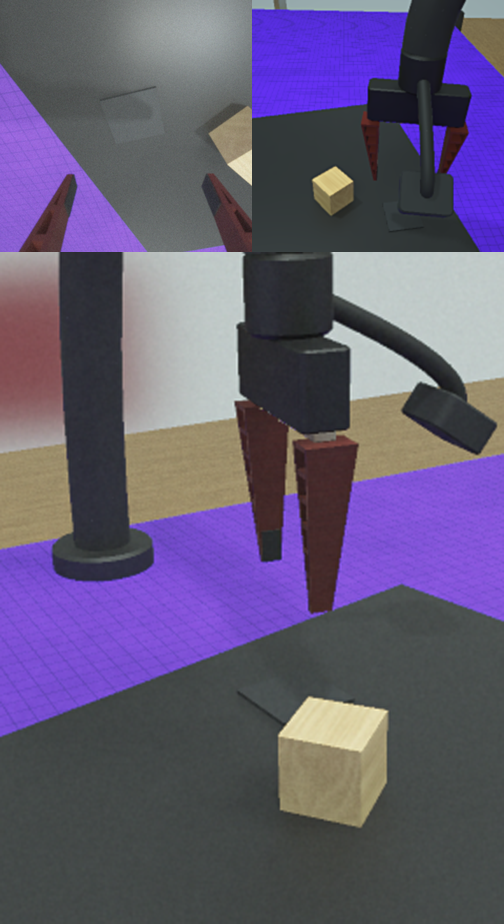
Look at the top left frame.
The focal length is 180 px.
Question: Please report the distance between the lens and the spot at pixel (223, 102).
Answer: ~7.2 inches

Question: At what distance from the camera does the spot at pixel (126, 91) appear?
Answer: ~6.9 inches

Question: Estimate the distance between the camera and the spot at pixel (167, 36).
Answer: ~5.8 inches

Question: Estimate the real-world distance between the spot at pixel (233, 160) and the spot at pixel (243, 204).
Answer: ~6.9 inches

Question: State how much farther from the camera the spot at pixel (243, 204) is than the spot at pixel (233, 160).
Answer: ~4.7 inches

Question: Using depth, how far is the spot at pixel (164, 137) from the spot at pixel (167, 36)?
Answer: ~4.1 inches

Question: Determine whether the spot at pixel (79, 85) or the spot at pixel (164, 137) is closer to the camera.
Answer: The spot at pixel (79, 85)

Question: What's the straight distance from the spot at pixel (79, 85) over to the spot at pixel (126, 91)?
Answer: ~1.8 inches

